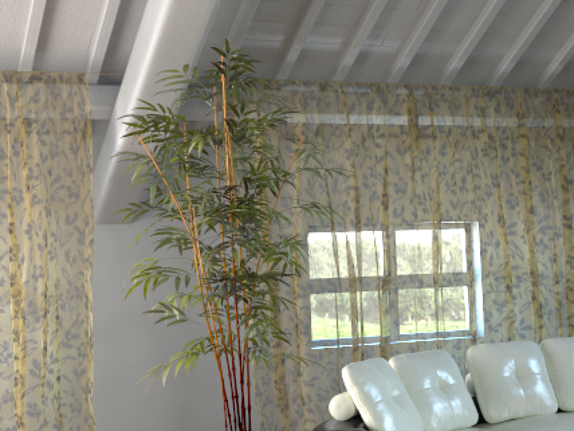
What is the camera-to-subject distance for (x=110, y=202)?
8305 mm

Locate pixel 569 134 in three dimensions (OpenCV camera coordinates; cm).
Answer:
(342, -97, 1418)

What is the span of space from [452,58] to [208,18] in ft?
7.96

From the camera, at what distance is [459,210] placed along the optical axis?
1272 centimetres

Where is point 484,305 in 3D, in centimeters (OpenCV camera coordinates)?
(224, 102, 1342)

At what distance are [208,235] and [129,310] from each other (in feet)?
2.56

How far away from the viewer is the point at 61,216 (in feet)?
45.2

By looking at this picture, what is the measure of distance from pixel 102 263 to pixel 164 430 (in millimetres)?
1254

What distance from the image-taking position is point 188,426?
28.5ft

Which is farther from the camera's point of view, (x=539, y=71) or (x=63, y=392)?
(x=63, y=392)

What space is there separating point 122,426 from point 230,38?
2817 millimetres

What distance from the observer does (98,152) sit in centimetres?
858

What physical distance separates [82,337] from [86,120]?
8.09 feet

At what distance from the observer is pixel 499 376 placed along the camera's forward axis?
6401mm

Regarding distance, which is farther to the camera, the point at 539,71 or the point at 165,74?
the point at 539,71

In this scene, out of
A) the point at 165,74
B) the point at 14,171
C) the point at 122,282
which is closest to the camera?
the point at 165,74

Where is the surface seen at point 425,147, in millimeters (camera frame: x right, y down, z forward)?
(1626, -801, 13843)

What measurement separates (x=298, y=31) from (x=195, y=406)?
280 centimetres

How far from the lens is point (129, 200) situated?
834cm

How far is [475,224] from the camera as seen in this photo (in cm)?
1322

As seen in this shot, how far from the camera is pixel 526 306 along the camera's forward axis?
13.6 meters

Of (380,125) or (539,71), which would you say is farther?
(380,125)

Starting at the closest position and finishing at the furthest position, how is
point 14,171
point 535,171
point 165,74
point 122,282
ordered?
point 165,74 < point 122,282 < point 14,171 < point 535,171
